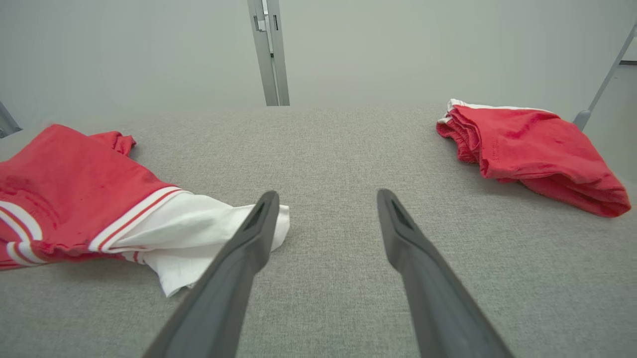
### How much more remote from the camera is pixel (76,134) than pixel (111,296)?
6.2 cm

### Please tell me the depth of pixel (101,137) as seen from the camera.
30.1 cm

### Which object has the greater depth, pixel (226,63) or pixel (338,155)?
pixel (226,63)

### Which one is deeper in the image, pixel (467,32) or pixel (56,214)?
pixel (467,32)

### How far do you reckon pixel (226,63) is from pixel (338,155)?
59.3 cm

